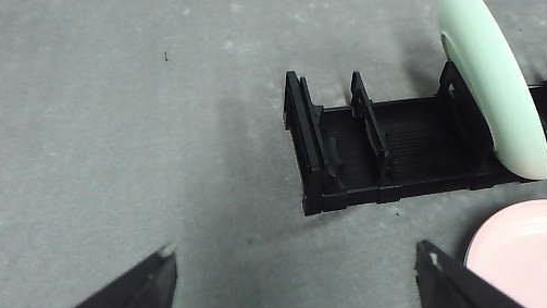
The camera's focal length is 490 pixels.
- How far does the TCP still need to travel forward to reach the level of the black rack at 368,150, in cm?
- 36.7 cm
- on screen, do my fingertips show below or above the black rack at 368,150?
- Below
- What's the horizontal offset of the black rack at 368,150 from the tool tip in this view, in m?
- Right: 0.072 m
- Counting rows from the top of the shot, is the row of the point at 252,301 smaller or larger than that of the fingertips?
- Larger
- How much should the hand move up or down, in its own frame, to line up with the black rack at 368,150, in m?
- Down: 0.117 m
